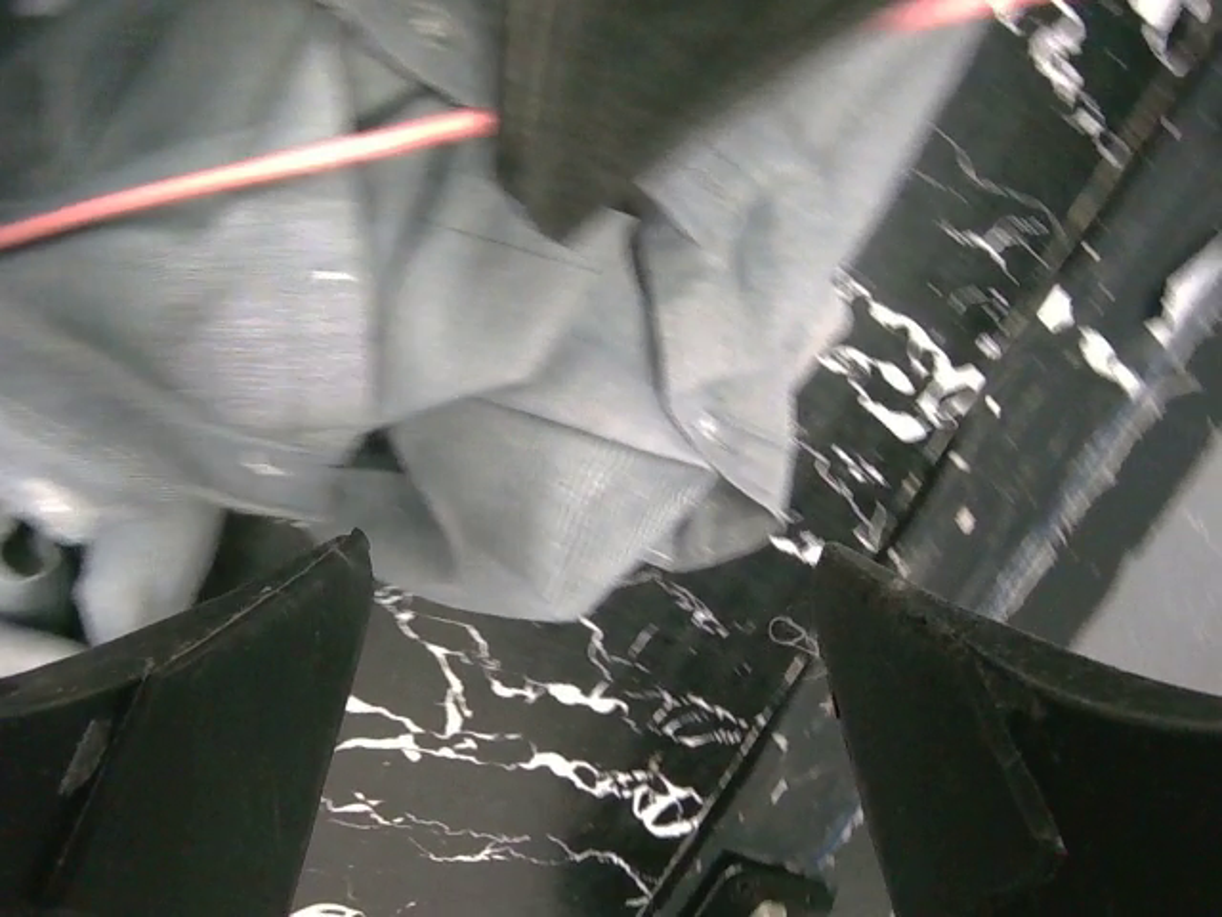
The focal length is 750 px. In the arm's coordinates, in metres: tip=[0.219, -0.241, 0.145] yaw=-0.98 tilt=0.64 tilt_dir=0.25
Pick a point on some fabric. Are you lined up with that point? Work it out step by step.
Fabric: pixel (575, 402)
Where the gripper would land if lowered vertically: (522, 444)
Gap right in the picture ≈ 0.016 m
Gap up in the picture ≈ 0.013 m
Picture right, in the arm's axes = (cos(yaw), sin(yaw)) = (cos(-0.98), sin(-0.98)) = (0.557, -0.830)
Picture up, in the arm's axes = (-sin(yaw), cos(yaw)) = (0.830, 0.557)
Move = gap right × picture right + gap up × picture up = 0.016 × (0.557, -0.830) + 0.013 × (0.830, 0.557) = (0.020, -0.006) m
Goal = tip + move = (0.219, -0.241) + (0.020, -0.006) = (0.239, -0.247) m
Distance to move = √(0.020² + (-0.006)²) = 0.021 m
Lined up (within 0.02 m)? 0.021 ≥ 0.02, so no
